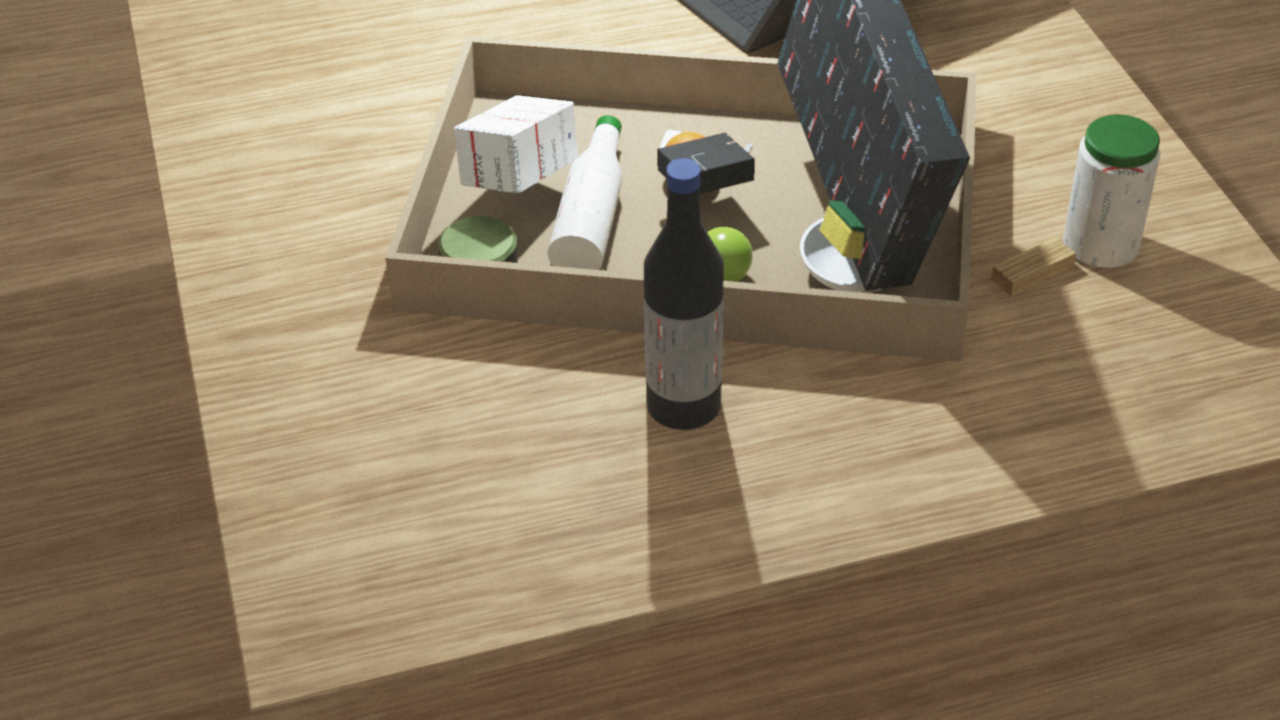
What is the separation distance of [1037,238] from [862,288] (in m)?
0.24

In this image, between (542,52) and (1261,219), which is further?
(1261,219)

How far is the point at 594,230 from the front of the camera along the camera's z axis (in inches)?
79.38

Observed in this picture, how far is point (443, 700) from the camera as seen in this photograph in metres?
2.56

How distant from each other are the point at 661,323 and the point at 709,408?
0.421 ft

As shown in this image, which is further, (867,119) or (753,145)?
(753,145)

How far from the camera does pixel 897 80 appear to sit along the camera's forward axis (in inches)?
72.89

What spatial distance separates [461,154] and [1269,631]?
134.9cm

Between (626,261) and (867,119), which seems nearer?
(867,119)

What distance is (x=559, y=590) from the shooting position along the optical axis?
1740mm

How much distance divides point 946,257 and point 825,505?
38.5 cm

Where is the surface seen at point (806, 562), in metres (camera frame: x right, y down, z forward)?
(0.155, 0.188, 1.759)

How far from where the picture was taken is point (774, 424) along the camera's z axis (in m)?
1.89

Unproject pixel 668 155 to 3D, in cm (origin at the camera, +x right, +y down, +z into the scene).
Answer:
(3.1, -22.3, 206.1)

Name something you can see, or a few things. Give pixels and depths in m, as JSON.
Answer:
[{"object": "box", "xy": [516, 144], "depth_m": 2.013}, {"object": "bottle", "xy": [589, 202], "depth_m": 2.040}]

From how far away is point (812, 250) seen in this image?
204.5cm

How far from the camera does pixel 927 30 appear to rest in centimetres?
236.6

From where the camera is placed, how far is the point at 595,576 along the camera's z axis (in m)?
1.75
